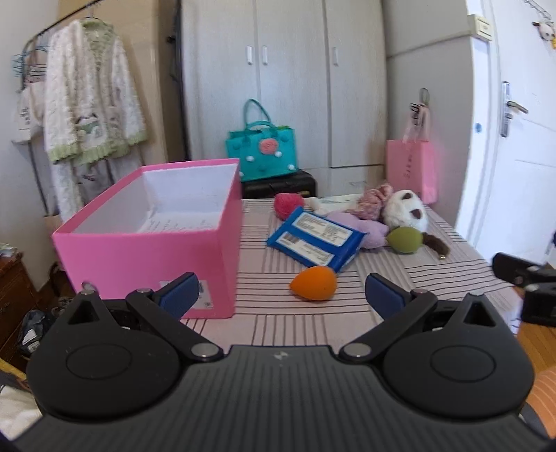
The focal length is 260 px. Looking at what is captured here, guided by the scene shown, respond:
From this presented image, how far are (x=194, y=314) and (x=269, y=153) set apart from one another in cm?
88.5

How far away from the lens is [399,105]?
1.152m

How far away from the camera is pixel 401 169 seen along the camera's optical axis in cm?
108.8

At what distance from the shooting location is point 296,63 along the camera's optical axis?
108.7cm

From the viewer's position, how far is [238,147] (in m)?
1.030

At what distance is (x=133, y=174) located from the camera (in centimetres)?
42.2

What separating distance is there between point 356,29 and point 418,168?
2.578 ft

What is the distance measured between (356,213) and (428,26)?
1.007m

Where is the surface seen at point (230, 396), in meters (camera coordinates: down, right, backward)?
(0.036, -0.010, -0.042)

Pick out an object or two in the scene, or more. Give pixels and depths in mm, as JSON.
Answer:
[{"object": "grey wardrobe", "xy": [288, 80], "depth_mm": 1116}, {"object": "striped tabletop", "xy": [306, 323], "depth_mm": 253}, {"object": "pink box", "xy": [152, 261], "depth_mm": 218}]

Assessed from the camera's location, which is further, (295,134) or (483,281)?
(295,134)

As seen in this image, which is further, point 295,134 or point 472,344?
point 295,134

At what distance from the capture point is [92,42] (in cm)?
68.3

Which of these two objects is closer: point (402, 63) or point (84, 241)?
point (84, 241)

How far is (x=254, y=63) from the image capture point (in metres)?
1.058

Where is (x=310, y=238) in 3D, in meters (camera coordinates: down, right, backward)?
(0.034, 0.044, -0.367)

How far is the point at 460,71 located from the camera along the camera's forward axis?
2.162ft

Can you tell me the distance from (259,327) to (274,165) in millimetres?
909
